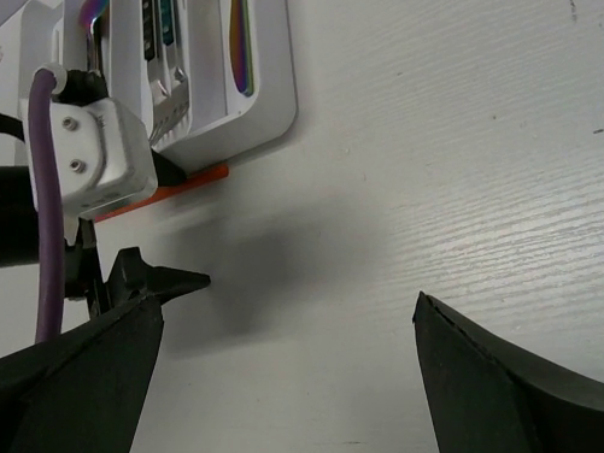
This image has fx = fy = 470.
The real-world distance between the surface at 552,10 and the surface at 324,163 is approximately 6.0 inches.
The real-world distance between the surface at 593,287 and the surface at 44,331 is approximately 9.1 inches.
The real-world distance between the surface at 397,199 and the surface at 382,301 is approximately 2.4 inches.
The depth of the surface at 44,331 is 6.5 inches.
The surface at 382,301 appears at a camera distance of 10.7 inches.
